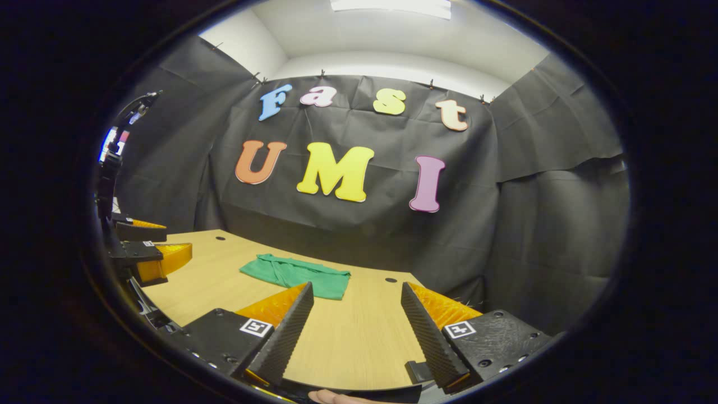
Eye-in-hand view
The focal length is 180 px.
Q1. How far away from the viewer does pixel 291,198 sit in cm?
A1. 86.6 cm

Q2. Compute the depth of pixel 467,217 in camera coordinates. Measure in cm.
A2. 81.5 cm

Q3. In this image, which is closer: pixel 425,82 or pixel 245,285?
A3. pixel 245,285

